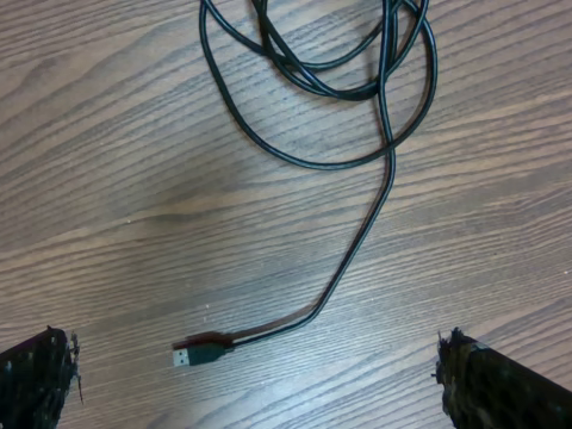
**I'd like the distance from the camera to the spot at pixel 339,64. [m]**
Its depth is about 0.273 meters.

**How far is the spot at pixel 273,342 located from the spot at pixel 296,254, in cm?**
It comes to 7.5 centimeters.

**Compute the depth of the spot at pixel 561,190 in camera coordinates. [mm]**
Maybe 310 millimeters.

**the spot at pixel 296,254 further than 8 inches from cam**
yes

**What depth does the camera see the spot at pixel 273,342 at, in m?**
About 0.310 meters.

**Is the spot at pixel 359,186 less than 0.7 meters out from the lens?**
yes

